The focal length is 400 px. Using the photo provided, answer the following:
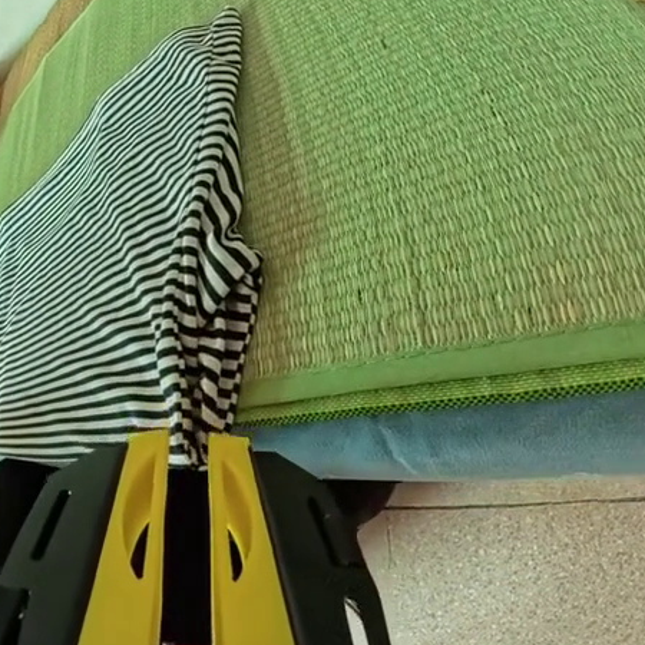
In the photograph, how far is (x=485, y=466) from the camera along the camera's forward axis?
195 mm

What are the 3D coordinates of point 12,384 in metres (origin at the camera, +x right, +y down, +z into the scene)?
(-0.388, 0.057, 0.401)

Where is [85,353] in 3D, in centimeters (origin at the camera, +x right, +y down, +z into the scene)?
(-20.9, 1.8, 31.7)

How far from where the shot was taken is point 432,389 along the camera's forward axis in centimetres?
17.6

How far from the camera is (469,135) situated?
0.649 ft

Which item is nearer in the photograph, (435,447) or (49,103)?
(435,447)

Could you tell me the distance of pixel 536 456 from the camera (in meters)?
0.179

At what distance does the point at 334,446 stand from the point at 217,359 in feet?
0.265

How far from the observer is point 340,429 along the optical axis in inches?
7.93

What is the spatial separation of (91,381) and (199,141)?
0.215m

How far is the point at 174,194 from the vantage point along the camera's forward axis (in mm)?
288

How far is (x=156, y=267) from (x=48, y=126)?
0.511m

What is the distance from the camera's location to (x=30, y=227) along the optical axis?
475 millimetres

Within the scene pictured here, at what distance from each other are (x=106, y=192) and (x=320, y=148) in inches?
9.06

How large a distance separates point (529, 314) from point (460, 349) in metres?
0.032

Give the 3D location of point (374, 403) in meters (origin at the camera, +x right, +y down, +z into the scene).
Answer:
(0.025, 0.036, 0.186)

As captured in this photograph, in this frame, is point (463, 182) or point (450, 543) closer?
point (463, 182)

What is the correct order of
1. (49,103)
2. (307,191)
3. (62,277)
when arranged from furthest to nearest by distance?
(49,103) > (62,277) > (307,191)

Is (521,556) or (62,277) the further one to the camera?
(521,556)

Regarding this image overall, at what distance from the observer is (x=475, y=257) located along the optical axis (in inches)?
7.13

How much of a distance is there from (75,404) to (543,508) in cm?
71.1

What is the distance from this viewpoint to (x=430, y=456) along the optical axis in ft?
0.648

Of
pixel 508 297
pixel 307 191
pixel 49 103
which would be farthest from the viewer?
pixel 49 103
